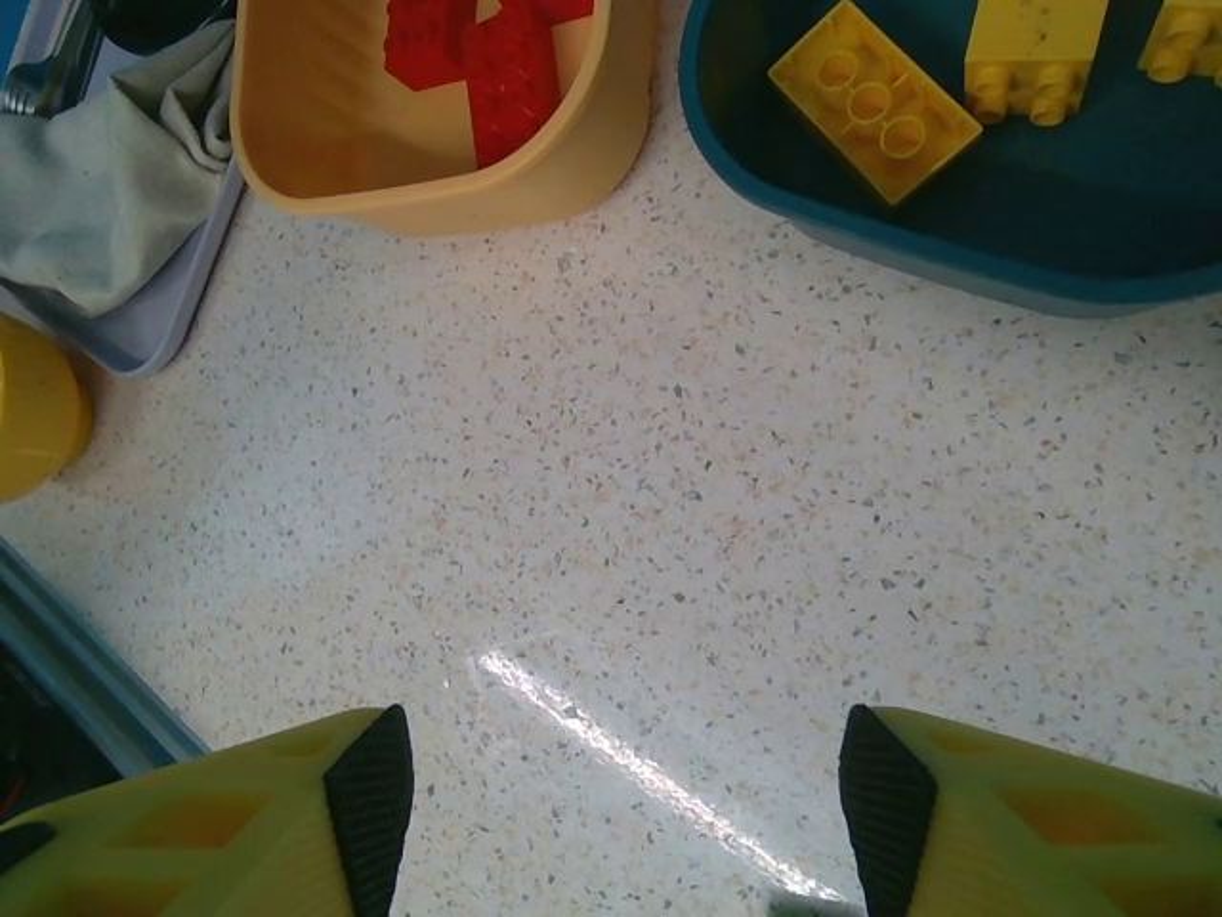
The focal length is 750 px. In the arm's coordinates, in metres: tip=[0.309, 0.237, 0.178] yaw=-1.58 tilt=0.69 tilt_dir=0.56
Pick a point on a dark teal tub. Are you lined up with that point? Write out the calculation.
Dark teal tub: at (1089, 218)
Going straight down, the gripper lands at: (829, 619)
Error right in the image ≈ 0.081 m
Error up in the image ≈ 0.120 m
Image right, in the arm's axes = (cos(yaw), sin(yaw)) = (cos(-1.58), sin(-1.58)) = (-0.009, -1.000)
Image up, in the arm's axes = (-sin(yaw), cos(yaw)) = (1.000, -0.009)
Move = error right * image right + error up * image up = 0.081 * (-0.009, -1.000) + 0.120 * (1.000, -0.009) = (0.119, -0.082) m
Goal = tip + move = (0.309, 0.237) + (0.119, -0.082) = (0.428, 0.155) m
Length of the move = sqrt(0.119^2 + (-0.082)^2) = 0.145 m
Lined up (within 0.02 m)? 0.145 >= 0.02, so no
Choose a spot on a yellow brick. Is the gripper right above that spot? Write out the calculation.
Yellow brick: at (888, 119)
Going straight down, the gripper lands at: (829, 619)
Error right in the image ≈ 0.028 m
Error up in the image ≈ 0.153 m
Image right, in the arm's axes = (cos(yaw), sin(yaw)) = (cos(-1.58), sin(-1.58)) = (-0.009, -1.000)
Image up, in the arm's axes = (-sin(yaw), cos(yaw)) = (1.000, -0.009)
Move = error right * image right + error up * image up = 0.028 * (-0.009, -1.000) + 0.153 * (1.000, -0.009) = (0.153, -0.029) m
Goal = tip + move = (0.309, 0.237) + (0.153, -0.029) = (0.462, 0.208) m
Length of the move = sqrt(0.153^2 + (-0.029)^2) = 0.156 m
Lined up (within 0.02 m)? 0.156 >= 0.02, so no
